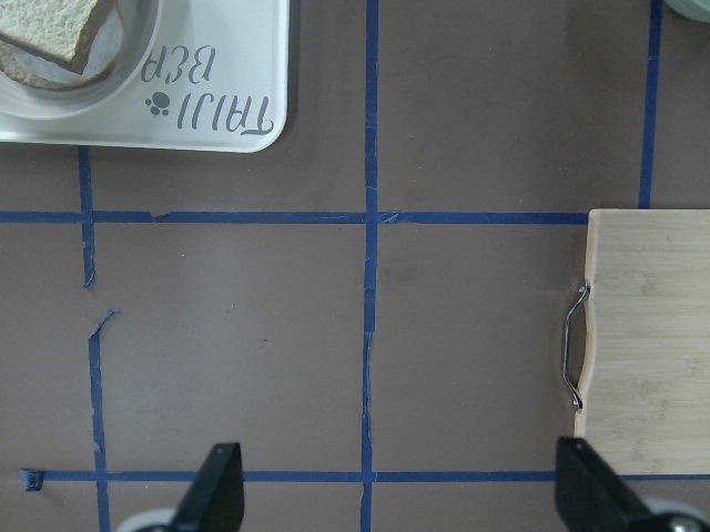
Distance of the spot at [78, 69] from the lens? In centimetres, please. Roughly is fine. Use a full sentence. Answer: The spot at [78, 69] has a depth from the camera of 39 cm.
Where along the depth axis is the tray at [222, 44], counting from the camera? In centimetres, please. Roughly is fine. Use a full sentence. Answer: In this image, the depth of the tray at [222, 44] is roughly 42 cm.
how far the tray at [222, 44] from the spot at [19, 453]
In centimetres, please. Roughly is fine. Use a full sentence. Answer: A straight line from the tray at [222, 44] to the spot at [19, 453] would be 41 cm long.
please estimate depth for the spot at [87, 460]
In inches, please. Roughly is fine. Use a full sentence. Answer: In camera coordinates, the spot at [87, 460] has a depth of 18 in.
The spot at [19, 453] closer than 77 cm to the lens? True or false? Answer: True
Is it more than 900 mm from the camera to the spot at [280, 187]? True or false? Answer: False
